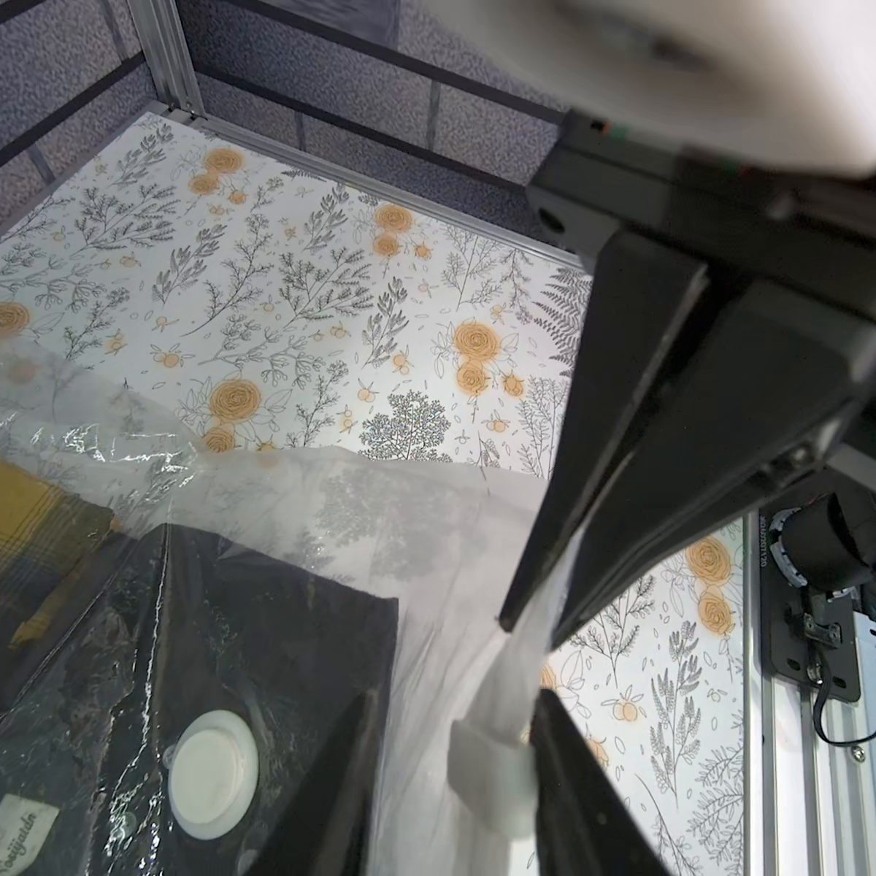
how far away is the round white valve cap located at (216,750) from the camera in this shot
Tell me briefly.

The camera is separated from the round white valve cap located at (216,750) by 10.3 inches.

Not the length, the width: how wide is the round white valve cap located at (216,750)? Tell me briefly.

The round white valve cap located at (216,750) is approximately 1.7 inches in width.

